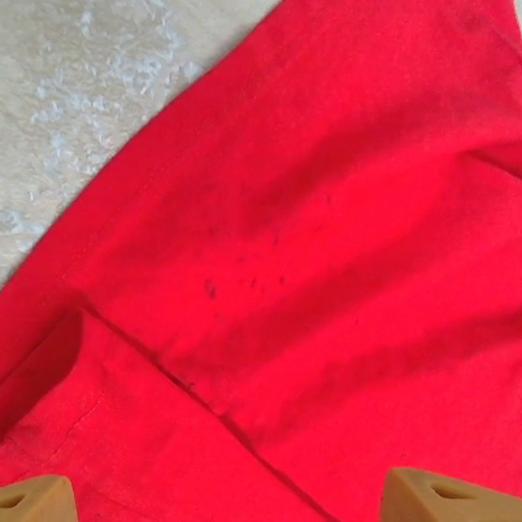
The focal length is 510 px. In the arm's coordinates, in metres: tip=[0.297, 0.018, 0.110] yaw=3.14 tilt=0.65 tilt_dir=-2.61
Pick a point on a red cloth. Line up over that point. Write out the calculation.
Red cloth: at (330, 278)
Where the gripper would land: (78, 380)
Gap right in the image ~ 0.110 m
Gap up in the image ~ 0.029 m
Image right, in the arm's axes = (cos(yaw), sin(yaw)) = (cos(3.14), sin(3.14)) = (-1.000, 0.002)
Image up, in the arm's axes = (-sin(yaw), cos(yaw)) = (-0.002, -1.000)
Move = gap right * image right + gap up * image up = 0.110 * (-1.000, 0.002) + 0.029 * (-0.002, -1.000) = (-0.110, -0.029) m
Target = tip + move = (0.297, 0.018) + (-0.110, -0.029) = (0.187, -0.011) m
Length of the move = sqrt((-0.110)**2 + (-0.029)**2) = 0.114 m
Lined up before the move (within 0.02 m)? 0.114 >= 0.02, so no
